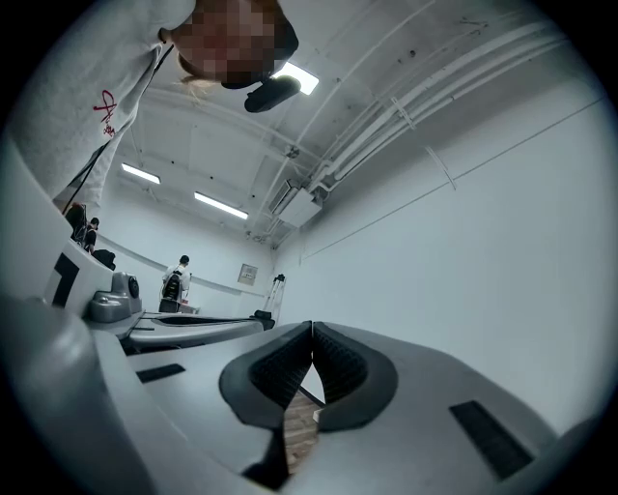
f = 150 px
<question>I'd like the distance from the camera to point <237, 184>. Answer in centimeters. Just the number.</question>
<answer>228.1</answer>
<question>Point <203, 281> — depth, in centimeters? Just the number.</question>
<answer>266.5</answer>
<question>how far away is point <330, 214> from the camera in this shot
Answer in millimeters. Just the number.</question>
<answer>2024</answer>
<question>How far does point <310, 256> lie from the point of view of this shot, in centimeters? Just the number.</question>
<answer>214.2</answer>
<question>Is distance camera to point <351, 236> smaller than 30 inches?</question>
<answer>no</answer>
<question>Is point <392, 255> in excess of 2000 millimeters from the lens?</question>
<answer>no</answer>
